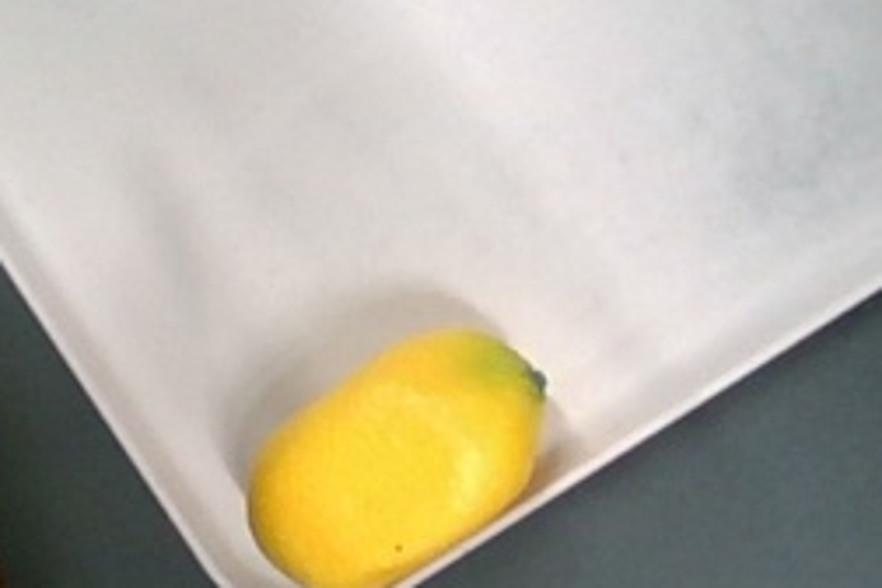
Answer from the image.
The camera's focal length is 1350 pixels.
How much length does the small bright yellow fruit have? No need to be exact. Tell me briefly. The length of the small bright yellow fruit is about 3 in.
